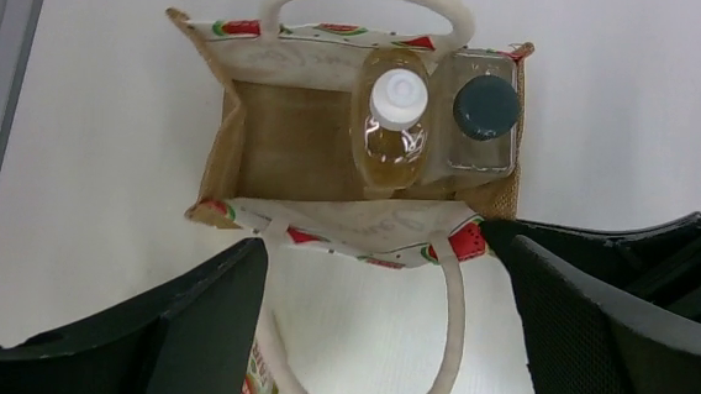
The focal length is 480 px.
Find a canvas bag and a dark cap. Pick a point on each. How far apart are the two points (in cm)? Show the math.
Canvas bag: pixel (288, 185), depth ~ 42.3 cm
Dark cap: pixel (488, 103), depth ~ 26.5 cm
Offset in the image plane ~ 14.7 cm
Depth offset = 42.3 - 26.5 = 15.8 cm
Distance = sqrt(offset in the image plane**2 + depth offset**2) = sqrt(14.7**2 + 15.8**2) = 21.6 cm
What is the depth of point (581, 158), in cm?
45.8
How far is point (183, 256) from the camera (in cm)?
41.2
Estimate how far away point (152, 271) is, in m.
0.407
